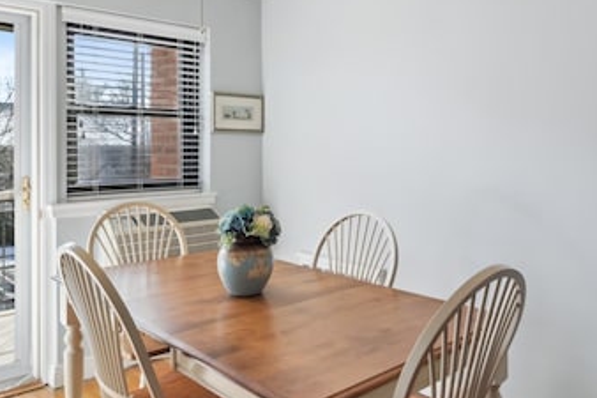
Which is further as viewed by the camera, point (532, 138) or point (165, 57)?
point (165, 57)

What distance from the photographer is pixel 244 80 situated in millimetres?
3731

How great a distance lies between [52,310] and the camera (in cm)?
303

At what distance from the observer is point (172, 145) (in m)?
3.51

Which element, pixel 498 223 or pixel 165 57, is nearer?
pixel 498 223

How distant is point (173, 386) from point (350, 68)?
6.69 ft

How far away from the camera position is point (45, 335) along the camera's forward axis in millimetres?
3038

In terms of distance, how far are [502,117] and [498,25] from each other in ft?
1.42

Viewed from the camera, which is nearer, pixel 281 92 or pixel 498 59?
pixel 498 59

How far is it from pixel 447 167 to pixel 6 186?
2385mm

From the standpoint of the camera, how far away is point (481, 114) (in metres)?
2.48

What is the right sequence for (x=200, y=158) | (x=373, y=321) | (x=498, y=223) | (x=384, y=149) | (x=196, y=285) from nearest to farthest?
(x=373, y=321) → (x=196, y=285) → (x=498, y=223) → (x=384, y=149) → (x=200, y=158)

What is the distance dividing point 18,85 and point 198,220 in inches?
50.1

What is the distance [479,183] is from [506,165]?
17cm

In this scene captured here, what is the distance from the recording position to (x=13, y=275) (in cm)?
308

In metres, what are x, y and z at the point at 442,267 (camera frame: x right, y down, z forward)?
(0.75, 0.35, 2.71)

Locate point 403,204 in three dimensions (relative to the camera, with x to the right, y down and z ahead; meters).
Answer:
(0.58, 0.02, 2.89)

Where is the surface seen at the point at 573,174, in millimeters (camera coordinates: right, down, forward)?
(1172, -108, 2178)

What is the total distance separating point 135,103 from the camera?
10.9ft

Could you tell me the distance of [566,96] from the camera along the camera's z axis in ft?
7.12

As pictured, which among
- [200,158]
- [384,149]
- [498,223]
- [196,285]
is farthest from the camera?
[200,158]

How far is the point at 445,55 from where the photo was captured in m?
2.61

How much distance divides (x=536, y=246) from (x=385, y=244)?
2.34 feet
